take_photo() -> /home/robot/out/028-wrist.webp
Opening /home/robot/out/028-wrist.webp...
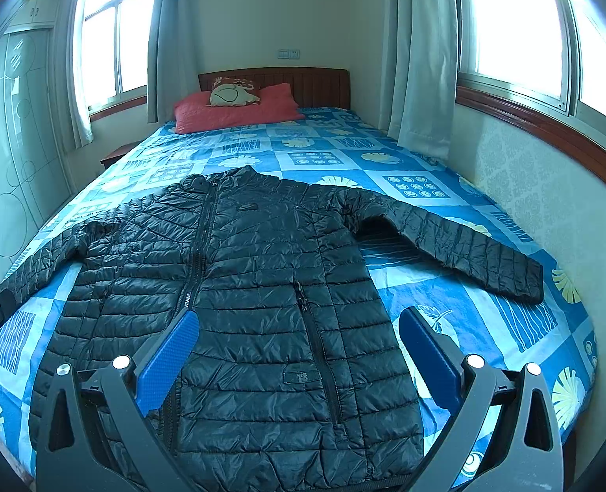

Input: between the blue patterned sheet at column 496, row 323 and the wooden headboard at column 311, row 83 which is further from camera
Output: The wooden headboard is the farther one.
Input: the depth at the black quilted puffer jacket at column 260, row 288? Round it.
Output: 32 cm, roughly.
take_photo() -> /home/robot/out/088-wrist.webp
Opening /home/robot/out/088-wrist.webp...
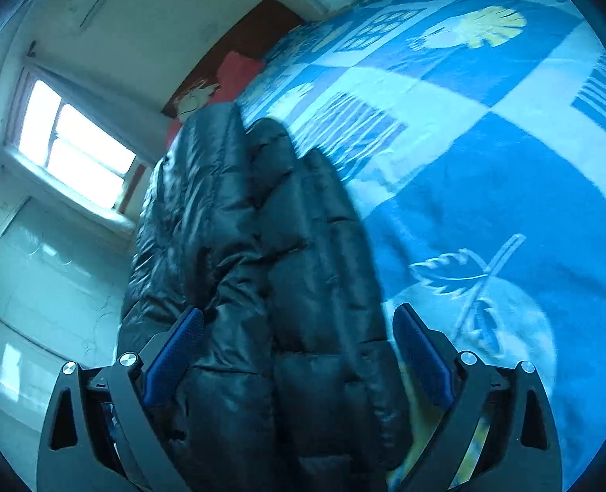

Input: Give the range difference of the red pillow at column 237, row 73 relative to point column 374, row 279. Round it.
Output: By about 97 cm.
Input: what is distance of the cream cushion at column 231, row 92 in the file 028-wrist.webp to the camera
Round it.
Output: The camera is 125 cm from the cream cushion at column 231, row 92 in the file 028-wrist.webp.
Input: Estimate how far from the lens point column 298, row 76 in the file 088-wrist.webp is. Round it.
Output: 42 cm from the camera.
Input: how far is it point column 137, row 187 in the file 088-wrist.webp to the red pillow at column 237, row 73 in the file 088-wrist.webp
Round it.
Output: I get 137 cm.
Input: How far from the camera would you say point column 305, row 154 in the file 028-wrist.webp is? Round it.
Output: Its depth is about 78 cm.
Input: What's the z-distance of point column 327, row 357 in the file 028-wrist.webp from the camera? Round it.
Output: Depth: 24 cm.
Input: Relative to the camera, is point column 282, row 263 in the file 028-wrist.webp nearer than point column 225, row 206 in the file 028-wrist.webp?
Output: yes
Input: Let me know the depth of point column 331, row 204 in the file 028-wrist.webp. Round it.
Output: Roughly 48 cm.
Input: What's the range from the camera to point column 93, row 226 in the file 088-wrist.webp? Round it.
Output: That's 176 cm.
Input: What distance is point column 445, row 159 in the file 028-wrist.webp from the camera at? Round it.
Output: Point column 445, row 159 in the file 028-wrist.webp sits about 65 cm away.
